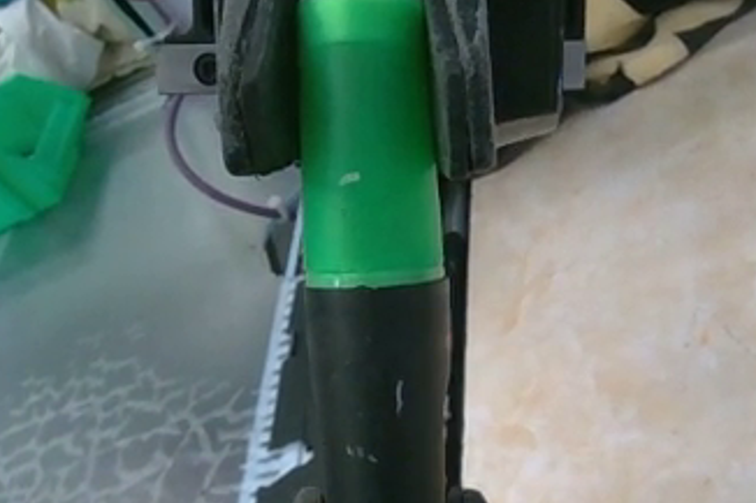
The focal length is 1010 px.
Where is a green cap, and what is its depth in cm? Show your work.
Location: (362, 22)
Edge pixels: (301, 139), (433, 133)
Size in the image = √((433 - 301)² + (139 - 133)²) = 132 px
Physical size ≈ 1.5 cm
Depth = focal length × physical size / size in the image = 1010 × 1.5 / 132 = 11.5 cm
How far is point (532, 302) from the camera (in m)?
0.54
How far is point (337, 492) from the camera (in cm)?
11.8
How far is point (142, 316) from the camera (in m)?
0.72
